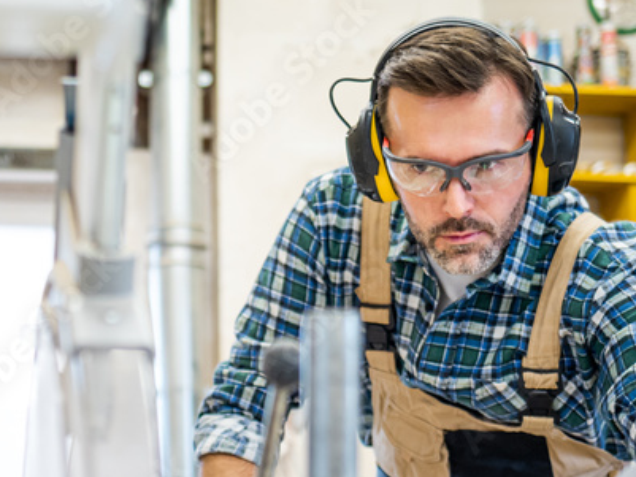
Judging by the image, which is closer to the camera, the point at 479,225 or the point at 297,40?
the point at 479,225

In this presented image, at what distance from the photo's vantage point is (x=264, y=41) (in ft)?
12.6

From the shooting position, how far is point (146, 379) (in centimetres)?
85

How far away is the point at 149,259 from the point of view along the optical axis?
12.0 feet

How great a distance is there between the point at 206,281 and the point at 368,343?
2078 mm

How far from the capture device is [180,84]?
147 inches

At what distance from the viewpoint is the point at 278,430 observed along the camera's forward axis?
96cm

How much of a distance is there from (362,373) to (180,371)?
1.77 metres

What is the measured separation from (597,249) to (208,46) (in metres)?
2.53

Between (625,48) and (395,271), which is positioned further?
(625,48)

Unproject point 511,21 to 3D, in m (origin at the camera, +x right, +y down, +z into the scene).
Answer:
(0.71, -0.80, 4.32)

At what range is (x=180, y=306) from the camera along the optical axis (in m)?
3.57

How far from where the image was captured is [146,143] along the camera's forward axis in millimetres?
4159

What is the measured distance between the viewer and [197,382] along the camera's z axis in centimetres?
352

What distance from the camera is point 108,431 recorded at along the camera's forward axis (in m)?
0.80

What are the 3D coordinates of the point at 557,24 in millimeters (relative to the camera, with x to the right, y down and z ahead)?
(883, -793, 4369)

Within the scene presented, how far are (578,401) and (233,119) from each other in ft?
7.54

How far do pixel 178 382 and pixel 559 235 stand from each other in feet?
6.55

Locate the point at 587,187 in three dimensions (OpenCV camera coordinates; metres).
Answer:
(0.90, -0.16, 3.90)

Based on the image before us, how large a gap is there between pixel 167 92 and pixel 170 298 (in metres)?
0.70

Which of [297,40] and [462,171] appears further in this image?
[297,40]
